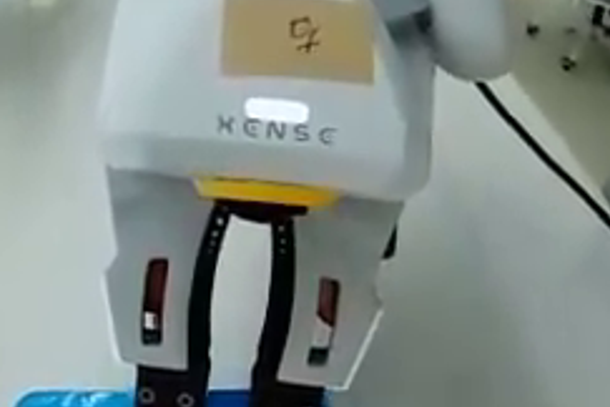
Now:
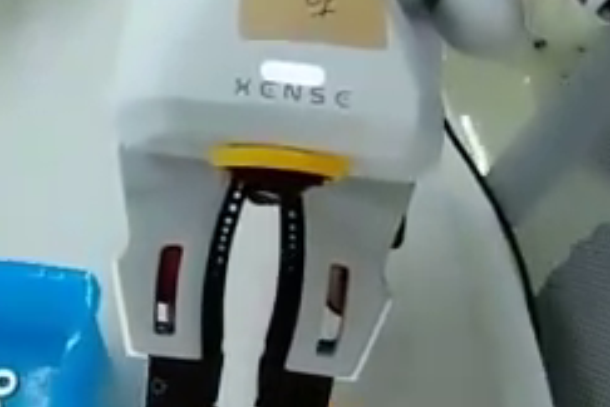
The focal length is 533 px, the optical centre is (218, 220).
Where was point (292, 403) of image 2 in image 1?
moved
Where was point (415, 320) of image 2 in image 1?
[590, 350]
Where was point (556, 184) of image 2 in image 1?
out of view
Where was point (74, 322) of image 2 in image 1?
out of view
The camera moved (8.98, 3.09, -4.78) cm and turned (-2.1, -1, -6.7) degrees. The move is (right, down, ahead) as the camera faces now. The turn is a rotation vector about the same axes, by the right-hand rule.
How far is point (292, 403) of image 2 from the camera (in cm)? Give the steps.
In image 1: it moved, so can't triangulate
Depth ~ 15.6 cm
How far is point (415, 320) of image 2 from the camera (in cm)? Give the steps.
In image 1: (590, 350)
Lens distortion: too large to triangulate
Depth ~ 28.3 cm
